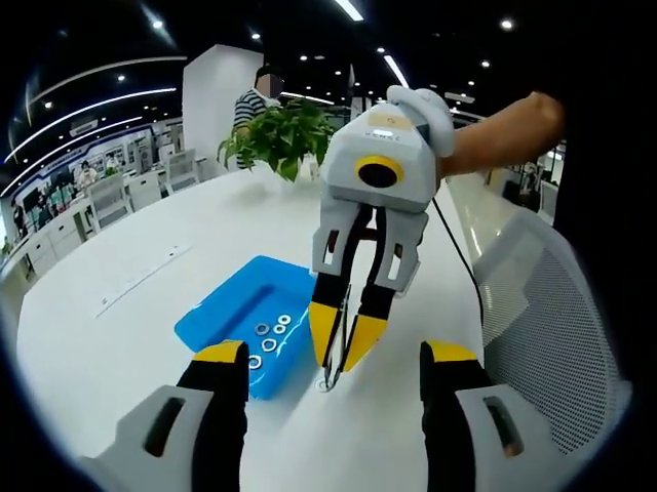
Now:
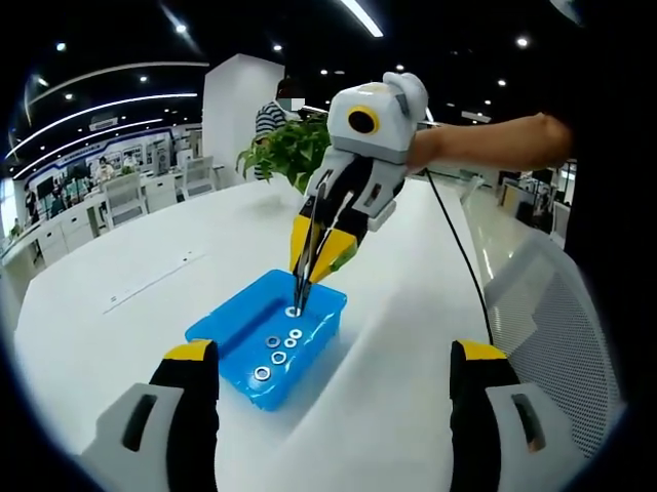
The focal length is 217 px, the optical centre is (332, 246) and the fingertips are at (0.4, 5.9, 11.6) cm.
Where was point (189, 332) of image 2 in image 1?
[178, 326]
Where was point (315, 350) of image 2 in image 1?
[305, 335]
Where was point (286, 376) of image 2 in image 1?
[278, 364]
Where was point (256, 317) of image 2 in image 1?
[244, 305]
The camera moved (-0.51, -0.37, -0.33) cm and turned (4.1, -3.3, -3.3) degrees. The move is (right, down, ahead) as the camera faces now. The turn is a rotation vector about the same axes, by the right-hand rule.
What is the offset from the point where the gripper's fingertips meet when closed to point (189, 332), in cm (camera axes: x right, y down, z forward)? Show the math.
Match in image 1: (178, 326)
Lens distortion: too large to triangulate
Depth by eye ~ 18.3 cm
Right of the camera ~ -15.5 cm
Down from the camera ~ 9.3 cm
From the fingertips = (right, down, depth) - fingertips = (-15.5, 9.3, 18.3) - (0.4, 5.9, 11.6) = (-15.9, 3.4, 6.7) cm
Would the fingertips close on that exact spot? no
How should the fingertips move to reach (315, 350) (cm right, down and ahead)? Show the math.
Match in image 1: (305, 335)
Lens distortion: small
Without the rotation = (305, 335) rotated by (-4.1, 3.3, 3.3) degrees = (311, 352)
Parallax in x = 311 - 315 = -4 px, too small to triangulate
Depth by eye ~ 22.0 cm
Right of the camera ~ -1.9 cm
Down from the camera ~ 11.4 cm
From the fingertips = (right, down, depth) - fingertips = (-1.9, 11.4, 22.0) - (0.4, 5.9, 11.6) = (-2.3, 5.5, 10.4) cm
Would the fingertips close on that exact spot? no
